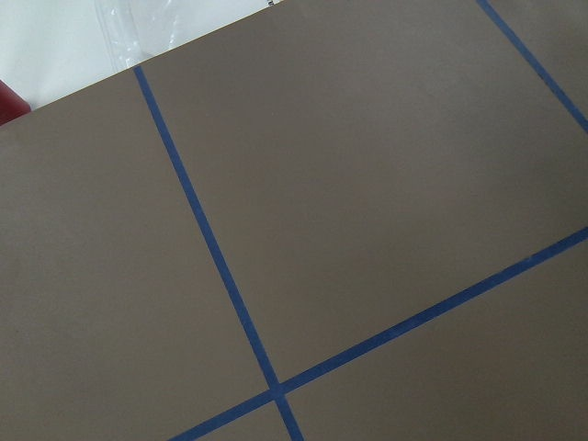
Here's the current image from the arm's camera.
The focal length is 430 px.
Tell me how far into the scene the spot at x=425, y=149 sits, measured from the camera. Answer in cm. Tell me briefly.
The spot at x=425, y=149 appears at a camera distance of 44.9 cm.
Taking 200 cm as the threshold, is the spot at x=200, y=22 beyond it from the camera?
No
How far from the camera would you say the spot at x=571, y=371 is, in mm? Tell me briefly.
Measured from the camera, the spot at x=571, y=371 is 372 mm away.
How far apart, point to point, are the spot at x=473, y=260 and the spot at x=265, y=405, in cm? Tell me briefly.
The distance separating the spot at x=473, y=260 and the spot at x=265, y=405 is roughly 23.6 cm.
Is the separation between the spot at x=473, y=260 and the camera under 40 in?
Yes
